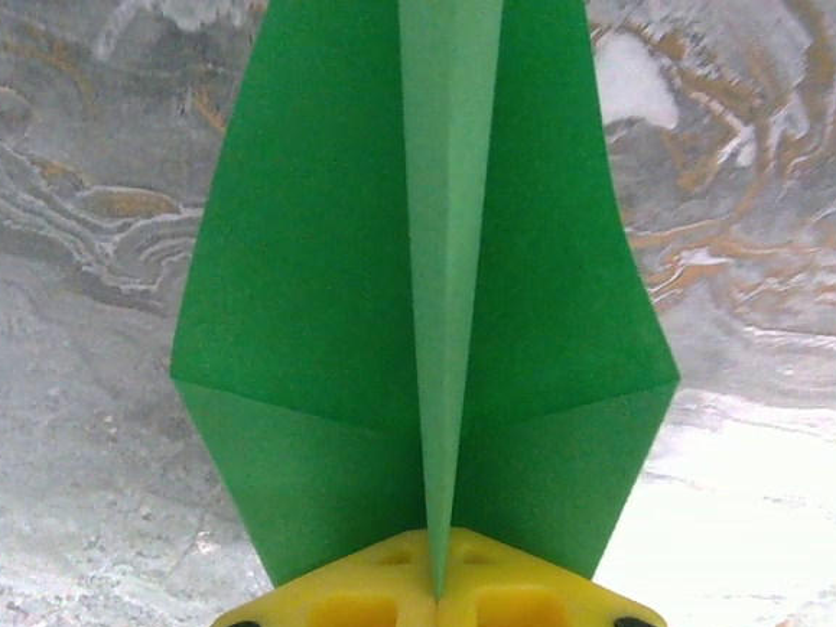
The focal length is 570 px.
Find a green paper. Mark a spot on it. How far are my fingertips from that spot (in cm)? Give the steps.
Where the fingertips would meet: pixel (432, 560), depth: about 9.3 cm
Green paper: pixel (396, 317), depth: about 8.6 cm
Forward = object depth - fingertip depth = 8.6 - 9.3 = -0.7 cm
Right of the fingertips: about -0.6 cm
Down from the fingertips: about -4.0 cm
Total distance = sqrt(forward^2 + right^2 + down^2) = sqrt((-0.7)^2 + (-0.6)^2 + (-4.0)^2) = 4.1 cm
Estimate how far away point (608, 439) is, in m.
0.085
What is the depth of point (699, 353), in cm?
11.9
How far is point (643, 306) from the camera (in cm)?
8.6
